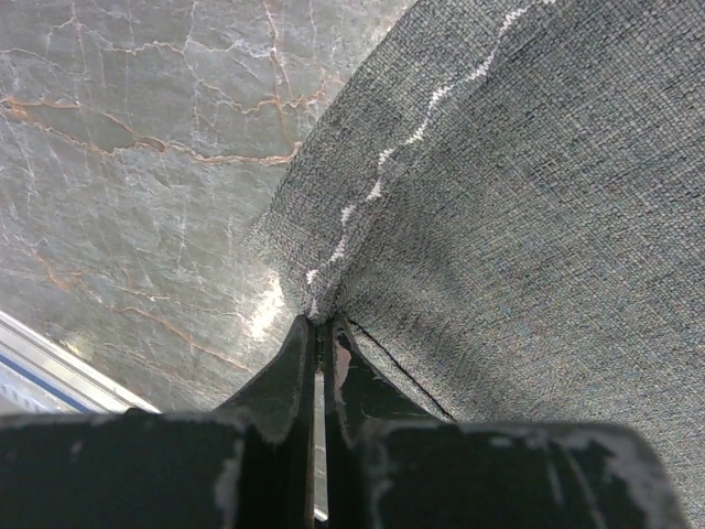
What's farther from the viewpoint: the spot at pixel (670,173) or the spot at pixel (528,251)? the spot at pixel (528,251)
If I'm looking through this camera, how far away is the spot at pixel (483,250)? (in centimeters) 14.6 cm
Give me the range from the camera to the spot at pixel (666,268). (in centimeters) 13.2 cm
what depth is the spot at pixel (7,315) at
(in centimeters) 29.2 cm
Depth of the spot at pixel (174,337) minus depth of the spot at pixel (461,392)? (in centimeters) 5.7 cm
